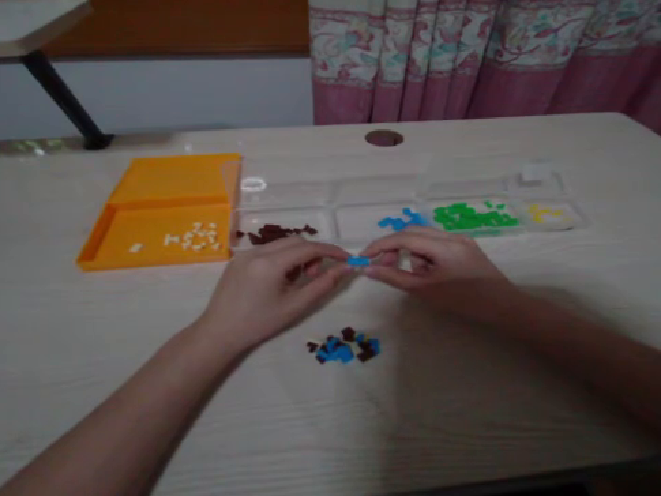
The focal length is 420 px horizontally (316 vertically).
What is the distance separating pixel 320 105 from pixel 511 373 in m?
0.641

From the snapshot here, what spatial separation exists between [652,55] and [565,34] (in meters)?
0.251

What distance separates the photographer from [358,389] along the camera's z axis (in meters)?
0.319

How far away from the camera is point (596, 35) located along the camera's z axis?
669mm

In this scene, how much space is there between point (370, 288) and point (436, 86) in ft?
1.735

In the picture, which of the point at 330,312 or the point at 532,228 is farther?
the point at 532,228

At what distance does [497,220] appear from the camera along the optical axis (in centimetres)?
42.8

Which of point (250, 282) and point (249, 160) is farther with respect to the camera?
point (249, 160)

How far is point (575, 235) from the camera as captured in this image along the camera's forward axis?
0.415 metres

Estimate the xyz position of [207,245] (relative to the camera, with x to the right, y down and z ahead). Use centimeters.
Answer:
(-11.7, -0.6, 41.2)

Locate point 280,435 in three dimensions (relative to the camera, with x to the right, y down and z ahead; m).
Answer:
(-0.031, 0.150, 0.300)

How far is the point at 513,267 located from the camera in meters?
0.390

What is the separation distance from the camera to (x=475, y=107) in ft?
2.447

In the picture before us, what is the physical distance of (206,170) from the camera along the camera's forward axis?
0.487 meters

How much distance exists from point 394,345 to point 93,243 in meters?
0.295

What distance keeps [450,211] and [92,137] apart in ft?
1.526

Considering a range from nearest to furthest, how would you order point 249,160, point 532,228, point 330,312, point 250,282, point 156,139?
1. point 250,282
2. point 330,312
3. point 532,228
4. point 249,160
5. point 156,139

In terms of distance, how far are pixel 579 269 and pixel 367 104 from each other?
0.504 m

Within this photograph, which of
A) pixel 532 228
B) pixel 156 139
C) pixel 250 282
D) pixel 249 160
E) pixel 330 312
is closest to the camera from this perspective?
pixel 250 282

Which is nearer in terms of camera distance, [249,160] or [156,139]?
[249,160]

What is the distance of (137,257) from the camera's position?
40.2cm

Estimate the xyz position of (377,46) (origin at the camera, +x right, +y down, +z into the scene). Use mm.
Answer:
(75, -428, 599)

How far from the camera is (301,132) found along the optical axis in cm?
56.4
